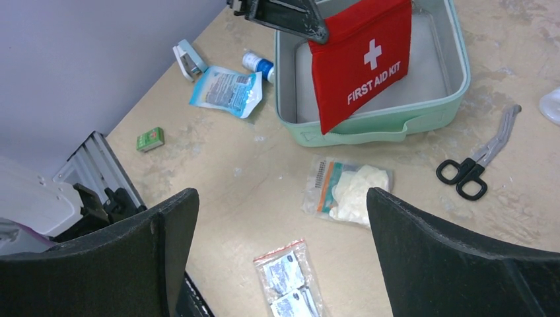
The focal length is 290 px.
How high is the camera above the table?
Approximately 426 mm.
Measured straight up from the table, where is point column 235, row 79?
Approximately 20 mm.
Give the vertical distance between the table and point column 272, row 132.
Approximately 0 mm.
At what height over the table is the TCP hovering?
Approximately 290 mm.
